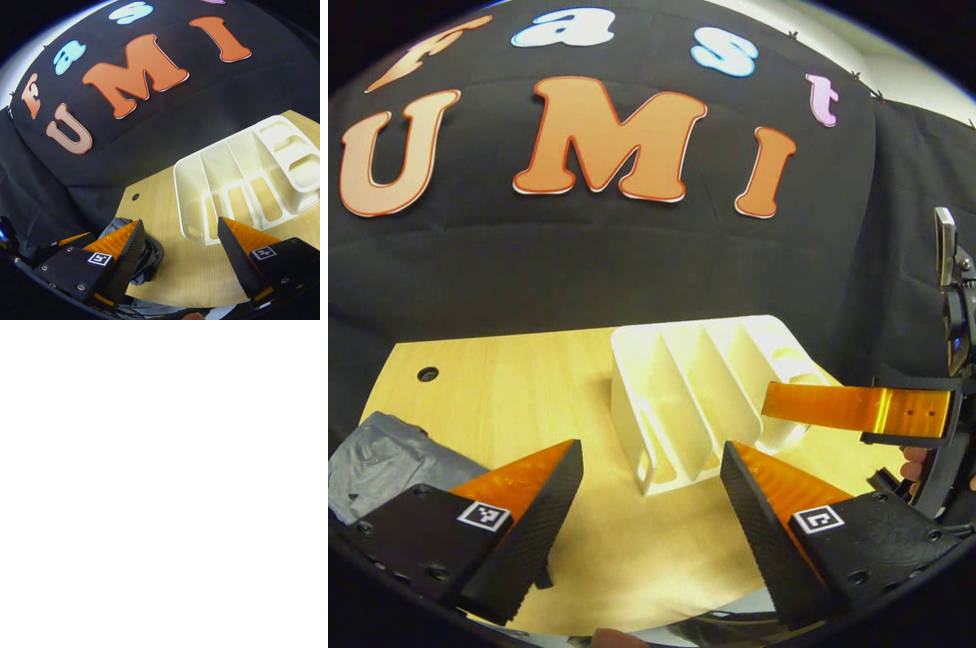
Need the closer of point [89, 82] and the bookshelf at [245, 177] to the camera. Reply in plain English.
=> In the depth comparison of point [89, 82] and the bookshelf at [245, 177], the closer one is the bookshelf at [245, 177].
distance the schoolbag at [151, 253] and point [186, 196]
Reply in plain English.
=> A string stretched from the schoolbag at [151, 253] to point [186, 196] would measure 23.6 centimeters.
Can you see whether point [178, 82] or the schoolbag at [151, 253] is farther from the camera? Reply in plain English.
=> Comparing how far point [178, 82] and the schoolbag at [151, 253] are from the camera, the farther is point [178, 82].
What's the distance to point [185, 198] from the camera position? Reply in plain English.
=> Point [185, 198] sits 34.3 centimeters from the camera.
Of point [110, 144] and point [186, 196], which one is farther from the camera? Reply in plain English.
=> Between point [186, 196] and point [110, 144], the greater distance from the camera belongs to point [110, 144].
